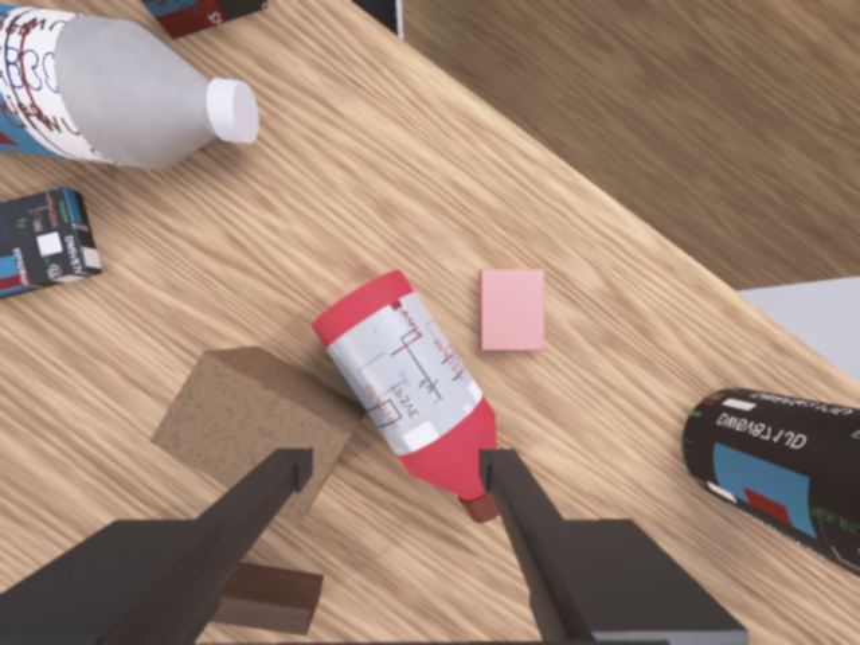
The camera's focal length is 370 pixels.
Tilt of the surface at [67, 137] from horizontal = 65°
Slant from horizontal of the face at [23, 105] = 42°
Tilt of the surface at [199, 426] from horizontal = 0°
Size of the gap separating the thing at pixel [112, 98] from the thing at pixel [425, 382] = 107 mm
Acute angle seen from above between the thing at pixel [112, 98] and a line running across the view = 6°
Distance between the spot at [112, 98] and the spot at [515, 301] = 231 mm
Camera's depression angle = 88°
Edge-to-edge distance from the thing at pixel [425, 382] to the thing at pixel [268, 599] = 93 mm
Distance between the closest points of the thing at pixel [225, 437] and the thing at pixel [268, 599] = 62 mm
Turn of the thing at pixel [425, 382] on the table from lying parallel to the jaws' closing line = 56°
